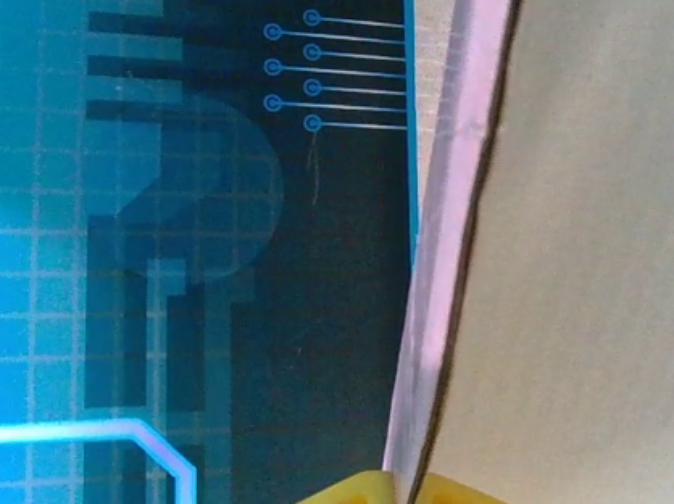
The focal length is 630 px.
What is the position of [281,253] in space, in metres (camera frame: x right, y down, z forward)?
(-0.052, 0.002, 0.617)

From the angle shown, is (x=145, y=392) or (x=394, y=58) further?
(x=394, y=58)

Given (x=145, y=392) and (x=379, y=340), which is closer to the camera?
(x=145, y=392)

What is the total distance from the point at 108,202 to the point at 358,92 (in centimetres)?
26.4

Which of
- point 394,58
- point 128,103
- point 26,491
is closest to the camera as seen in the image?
point 26,491

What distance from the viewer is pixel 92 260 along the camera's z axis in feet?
1.94

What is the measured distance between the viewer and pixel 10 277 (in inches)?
22.89

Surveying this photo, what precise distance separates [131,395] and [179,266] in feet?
0.41

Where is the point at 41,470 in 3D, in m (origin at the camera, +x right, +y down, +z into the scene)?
(-0.257, 0.191, 0.565)

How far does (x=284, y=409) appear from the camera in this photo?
0.60 m

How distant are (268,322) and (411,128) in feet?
0.79

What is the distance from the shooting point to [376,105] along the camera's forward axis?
0.65 meters

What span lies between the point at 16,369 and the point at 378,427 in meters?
0.33

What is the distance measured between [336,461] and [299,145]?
0.31 meters

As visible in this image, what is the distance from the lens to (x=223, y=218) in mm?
613

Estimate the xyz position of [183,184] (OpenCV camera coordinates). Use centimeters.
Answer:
(-14.4, -6.3, 61.2)

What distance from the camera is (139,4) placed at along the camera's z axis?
2.060ft

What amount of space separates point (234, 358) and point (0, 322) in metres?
0.20

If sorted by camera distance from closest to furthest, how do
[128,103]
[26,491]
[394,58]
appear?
[26,491] < [128,103] < [394,58]

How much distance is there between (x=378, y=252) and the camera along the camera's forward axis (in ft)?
2.08

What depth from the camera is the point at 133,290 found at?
1.948ft

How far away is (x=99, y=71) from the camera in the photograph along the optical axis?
0.61 metres

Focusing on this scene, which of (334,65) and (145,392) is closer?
(145,392)
